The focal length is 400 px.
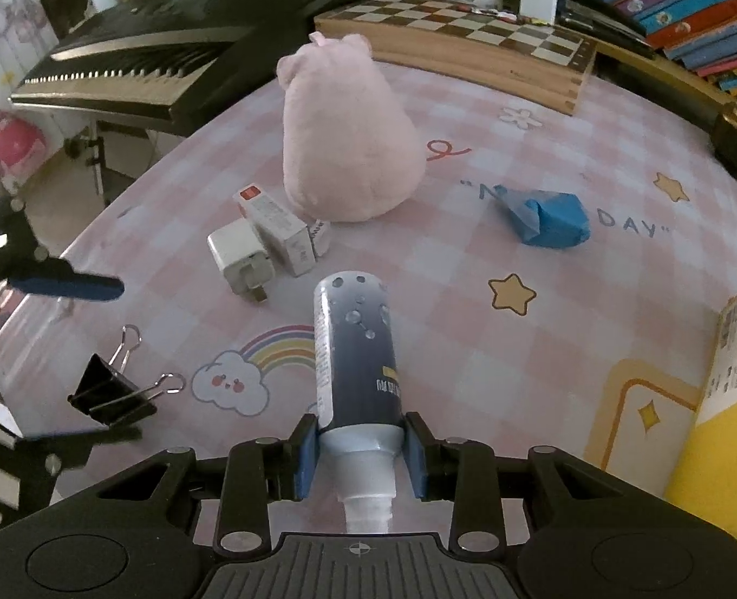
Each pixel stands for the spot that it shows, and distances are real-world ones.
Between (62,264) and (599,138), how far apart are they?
39.0cm

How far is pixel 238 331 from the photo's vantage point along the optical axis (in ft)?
0.660

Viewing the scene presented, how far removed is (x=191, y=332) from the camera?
0.664ft

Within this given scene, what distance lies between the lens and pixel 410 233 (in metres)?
0.231

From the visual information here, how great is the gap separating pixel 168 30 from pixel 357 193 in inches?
21.08

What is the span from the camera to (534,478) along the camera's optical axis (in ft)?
0.252

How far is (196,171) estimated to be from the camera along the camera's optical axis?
28.6 cm

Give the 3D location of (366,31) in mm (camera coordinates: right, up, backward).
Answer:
(-1, 278, -353)

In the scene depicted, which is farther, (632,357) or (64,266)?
(632,357)

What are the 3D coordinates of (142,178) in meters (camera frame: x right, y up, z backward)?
(-0.188, 0.104, -0.291)

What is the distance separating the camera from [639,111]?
327mm

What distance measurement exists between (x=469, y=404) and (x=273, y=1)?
1.780ft

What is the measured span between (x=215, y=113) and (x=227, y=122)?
3.9cm

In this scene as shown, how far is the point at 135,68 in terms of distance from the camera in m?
0.431

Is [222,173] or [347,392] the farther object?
[222,173]

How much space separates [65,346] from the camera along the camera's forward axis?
20.3cm

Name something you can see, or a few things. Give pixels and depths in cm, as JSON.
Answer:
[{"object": "table", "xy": [550, 364], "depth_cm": 18.0}, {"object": "dark bottle", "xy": [355, 353], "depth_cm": 13.9}]

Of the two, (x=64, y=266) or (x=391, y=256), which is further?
(x=391, y=256)
